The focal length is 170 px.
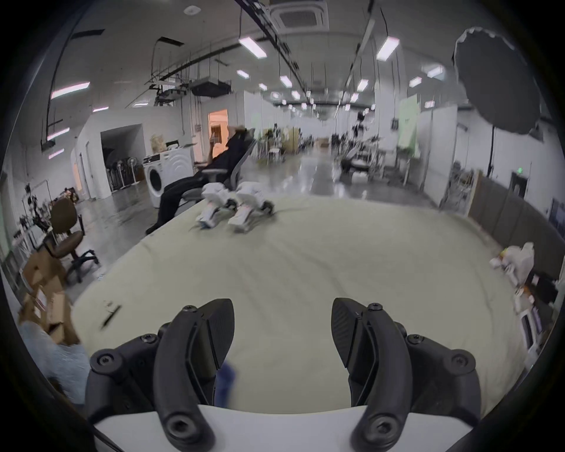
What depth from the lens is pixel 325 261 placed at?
49.9cm

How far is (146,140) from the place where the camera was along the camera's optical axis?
432.6cm

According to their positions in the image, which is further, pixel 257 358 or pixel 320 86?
pixel 320 86

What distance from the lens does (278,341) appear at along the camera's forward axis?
0.282 metres

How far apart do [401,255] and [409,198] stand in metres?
2.819

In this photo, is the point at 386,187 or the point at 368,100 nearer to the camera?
the point at 386,187

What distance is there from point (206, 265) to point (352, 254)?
0.473 meters

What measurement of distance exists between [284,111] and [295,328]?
766.4cm

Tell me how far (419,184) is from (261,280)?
155.37 inches

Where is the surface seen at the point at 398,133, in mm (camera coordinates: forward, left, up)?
(3146, -2961, 2379)

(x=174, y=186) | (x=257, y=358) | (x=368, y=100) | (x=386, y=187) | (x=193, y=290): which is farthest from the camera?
(x=368, y=100)

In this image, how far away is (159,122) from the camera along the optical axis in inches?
178.38

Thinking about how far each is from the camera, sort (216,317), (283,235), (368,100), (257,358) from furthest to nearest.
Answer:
(368,100) > (283,235) > (257,358) > (216,317)

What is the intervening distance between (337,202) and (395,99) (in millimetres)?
5929

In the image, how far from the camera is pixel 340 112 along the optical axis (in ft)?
18.473

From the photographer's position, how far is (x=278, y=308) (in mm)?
355

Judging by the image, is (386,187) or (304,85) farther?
(304,85)

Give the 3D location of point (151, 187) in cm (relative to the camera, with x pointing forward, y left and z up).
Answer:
(196.0, 197.1, 59.1)

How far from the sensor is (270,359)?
9.73 inches

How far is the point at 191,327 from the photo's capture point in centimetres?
6.4

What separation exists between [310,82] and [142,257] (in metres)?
8.105

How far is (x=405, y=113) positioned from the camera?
2.646m

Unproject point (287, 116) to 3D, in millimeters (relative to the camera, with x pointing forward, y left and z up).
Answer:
(6109, -191, 4689)
